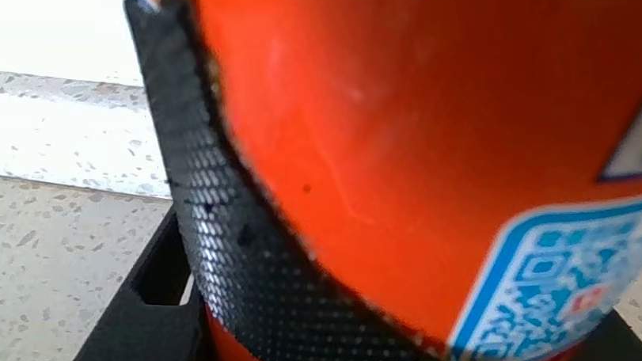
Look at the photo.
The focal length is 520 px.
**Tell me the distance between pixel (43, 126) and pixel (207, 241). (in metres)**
0.138 metres

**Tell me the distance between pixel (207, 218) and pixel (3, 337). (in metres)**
0.130 metres

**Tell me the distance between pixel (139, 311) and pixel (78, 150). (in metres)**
0.115 metres

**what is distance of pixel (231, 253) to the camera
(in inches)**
2.6 inches

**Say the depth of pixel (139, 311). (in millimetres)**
87 millimetres

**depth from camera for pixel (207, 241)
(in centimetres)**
6.8 centimetres

